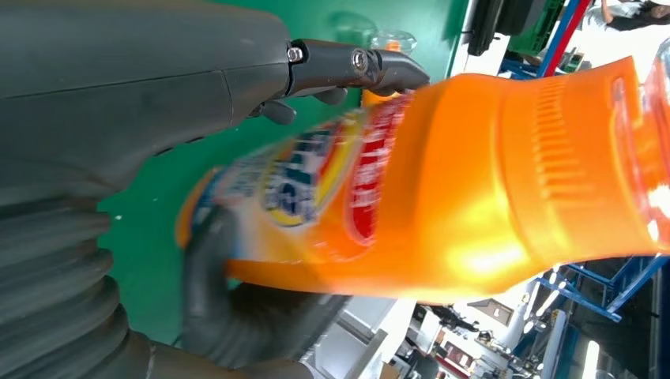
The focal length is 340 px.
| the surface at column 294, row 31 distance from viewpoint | 38.3 cm |
